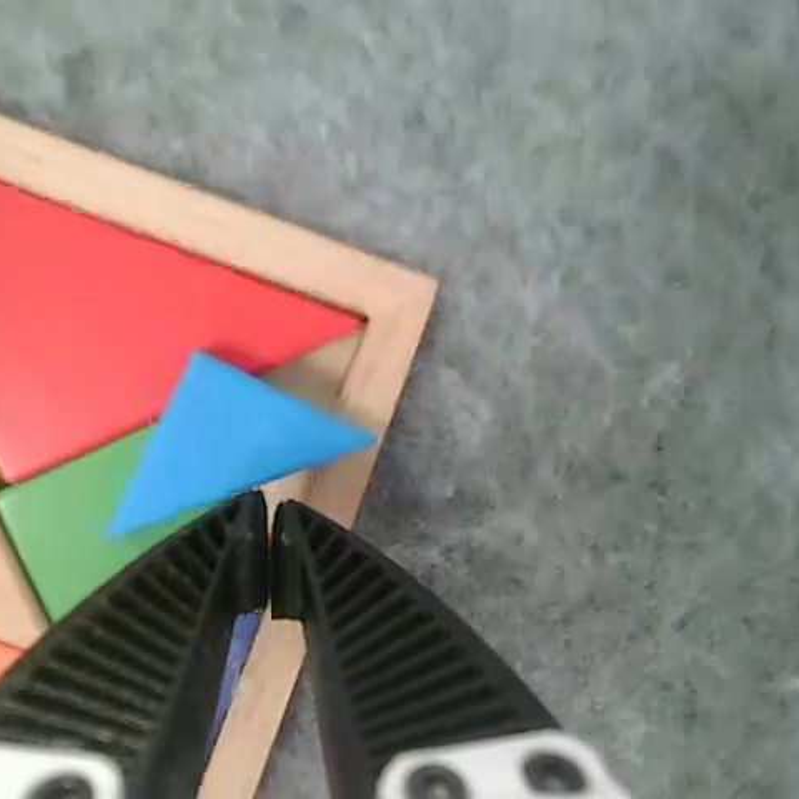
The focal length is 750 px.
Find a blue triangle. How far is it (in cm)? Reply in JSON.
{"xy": [232, 433], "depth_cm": 12.7}
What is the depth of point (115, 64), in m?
0.140
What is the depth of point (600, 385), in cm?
14.9
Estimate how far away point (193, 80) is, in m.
0.141
